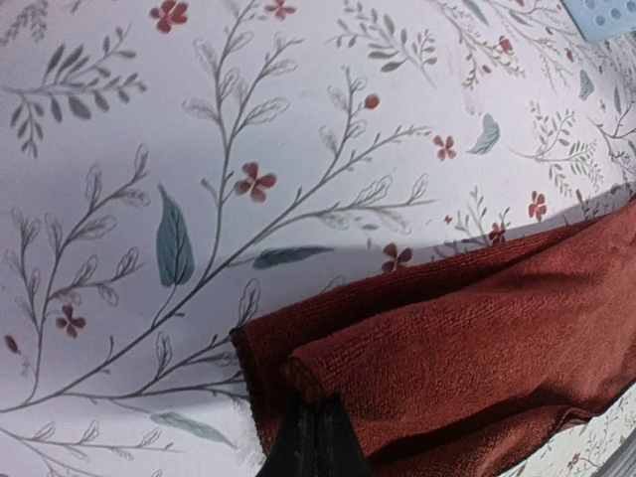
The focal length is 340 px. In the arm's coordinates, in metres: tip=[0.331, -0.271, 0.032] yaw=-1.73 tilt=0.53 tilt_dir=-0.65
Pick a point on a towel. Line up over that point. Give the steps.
Towel: at (467, 339)
Where the gripper would land: (296, 371)
Gap right in the image ≈ 0.062 m
Gap up in the image ≈ 0.012 m
Image right, in the arm's axes = (cos(yaw), sin(yaw)) = (cos(-1.73), sin(-1.73)) = (-0.159, -0.987)
Image up, in the arm's axes = (-sin(yaw), cos(yaw)) = (0.987, -0.159)
Move = gap right * image right + gap up * image up = 0.062 * (-0.159, -0.987) + 0.012 * (0.987, -0.159) = (0.002, -0.063) m
New position = tip + move = (0.331, -0.271) + (0.002, -0.063) = (0.333, -0.334) m
Distance to move = sqrt(0.002^2 + (-0.063)^2) = 0.063 m
Lined up before moving (within 0.02 m)? 0.063 >= 0.02, so no
